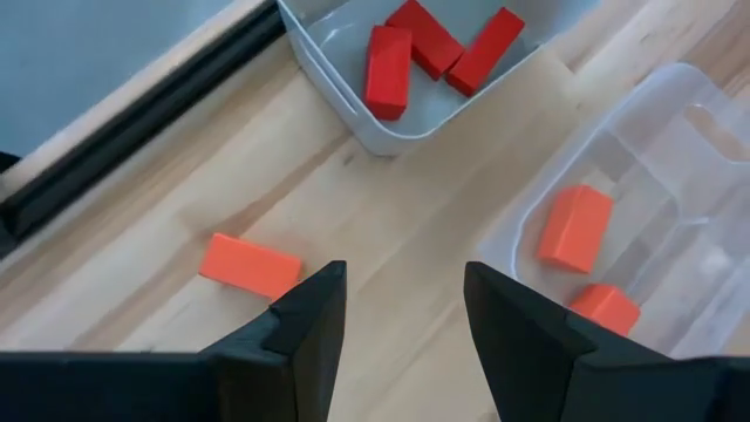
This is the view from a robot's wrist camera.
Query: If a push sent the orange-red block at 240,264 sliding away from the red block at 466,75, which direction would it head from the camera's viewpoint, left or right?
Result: left
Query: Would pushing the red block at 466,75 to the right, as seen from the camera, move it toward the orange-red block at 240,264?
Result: no
